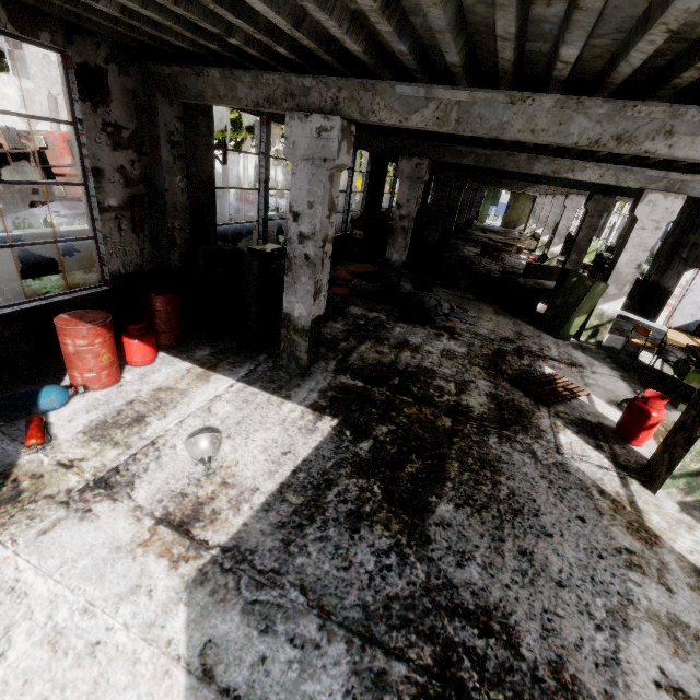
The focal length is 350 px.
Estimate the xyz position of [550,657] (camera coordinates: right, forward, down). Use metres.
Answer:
(1.67, 2.91, 2.56)

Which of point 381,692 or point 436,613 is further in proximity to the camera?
point 436,613

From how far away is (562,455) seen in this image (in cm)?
529

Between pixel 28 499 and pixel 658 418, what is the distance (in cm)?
828

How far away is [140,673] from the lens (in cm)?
247

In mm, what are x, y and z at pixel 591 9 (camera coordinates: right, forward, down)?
(1595, 2314, -2253)

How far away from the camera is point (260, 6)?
3.08m

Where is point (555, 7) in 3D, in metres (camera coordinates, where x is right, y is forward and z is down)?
(1.58, 2.69, -2.64)

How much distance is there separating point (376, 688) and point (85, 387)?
5.05m

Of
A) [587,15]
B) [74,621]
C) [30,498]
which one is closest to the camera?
[587,15]

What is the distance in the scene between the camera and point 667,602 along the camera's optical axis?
137 inches

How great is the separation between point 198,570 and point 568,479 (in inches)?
185

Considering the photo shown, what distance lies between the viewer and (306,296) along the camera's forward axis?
18.8ft

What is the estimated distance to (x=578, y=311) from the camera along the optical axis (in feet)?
30.8

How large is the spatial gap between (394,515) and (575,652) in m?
1.85

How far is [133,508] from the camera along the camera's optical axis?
3562mm

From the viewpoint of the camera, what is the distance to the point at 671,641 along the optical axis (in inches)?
125

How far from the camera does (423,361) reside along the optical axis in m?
7.41

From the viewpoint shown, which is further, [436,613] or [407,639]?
[436,613]

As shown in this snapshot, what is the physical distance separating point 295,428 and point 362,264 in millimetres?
7227

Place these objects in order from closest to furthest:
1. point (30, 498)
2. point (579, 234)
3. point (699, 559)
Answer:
point (30, 498)
point (699, 559)
point (579, 234)

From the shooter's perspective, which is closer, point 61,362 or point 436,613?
point 436,613

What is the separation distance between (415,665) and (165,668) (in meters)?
1.85
